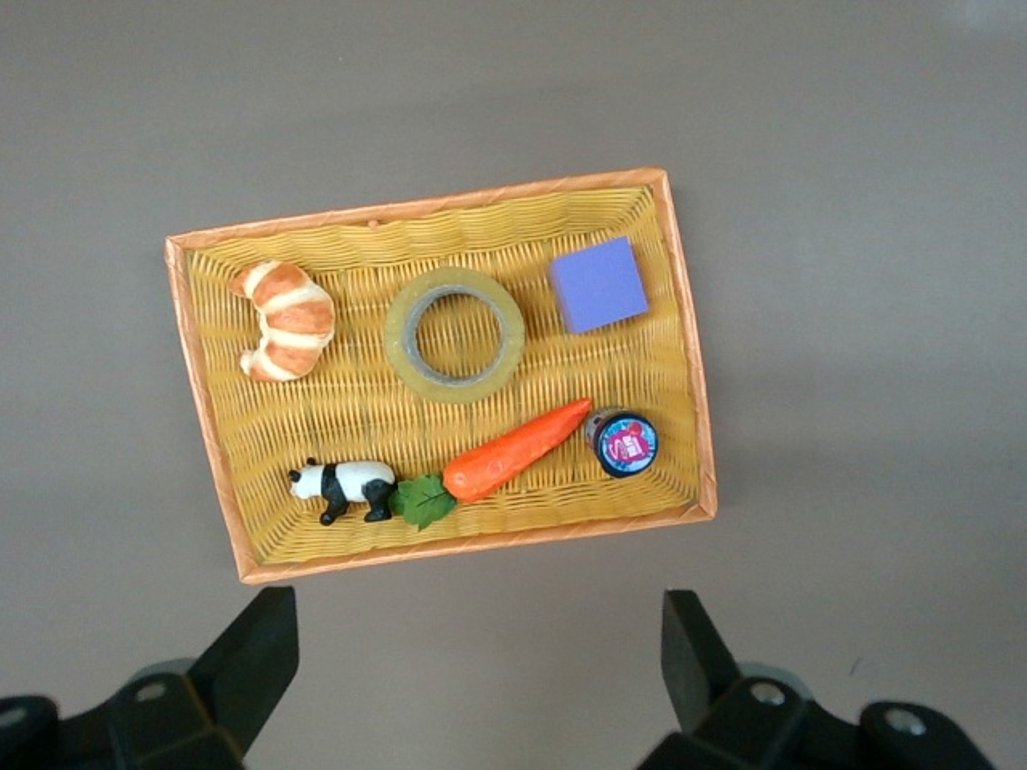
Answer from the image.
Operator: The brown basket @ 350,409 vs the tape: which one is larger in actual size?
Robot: the brown basket
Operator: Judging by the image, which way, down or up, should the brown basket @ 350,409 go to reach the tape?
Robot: up
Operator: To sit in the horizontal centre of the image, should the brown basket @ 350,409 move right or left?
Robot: right
